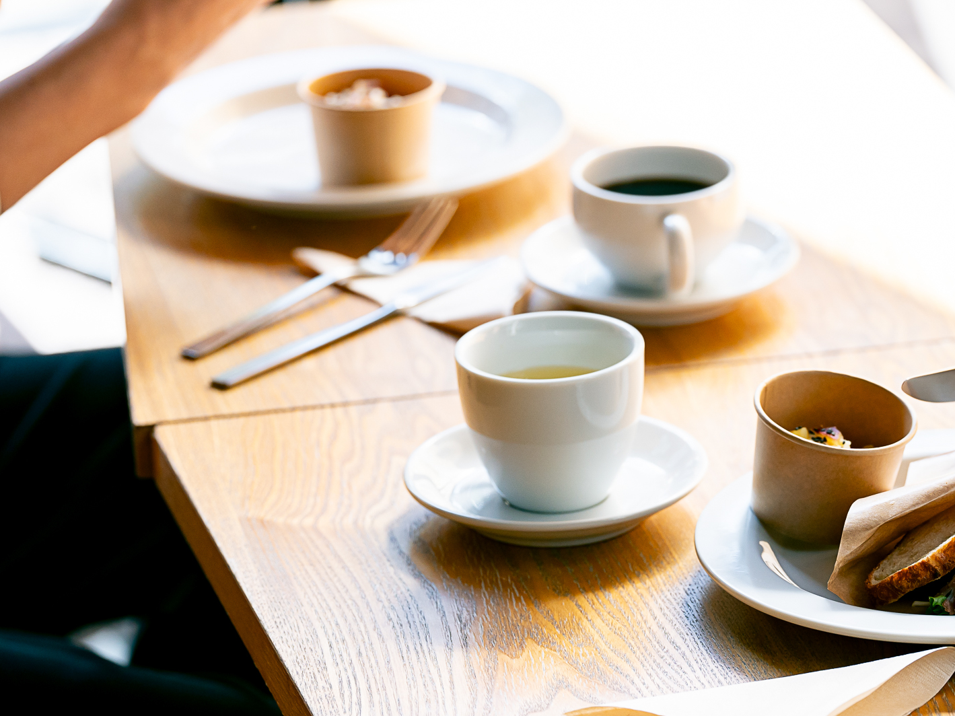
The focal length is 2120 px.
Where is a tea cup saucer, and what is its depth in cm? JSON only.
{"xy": [610, 517], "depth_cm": 102.6}
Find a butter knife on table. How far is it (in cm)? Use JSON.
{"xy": [418, 301], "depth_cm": 128.2}
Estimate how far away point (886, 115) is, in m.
1.62
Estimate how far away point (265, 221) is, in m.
1.41
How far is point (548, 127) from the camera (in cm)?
151.5
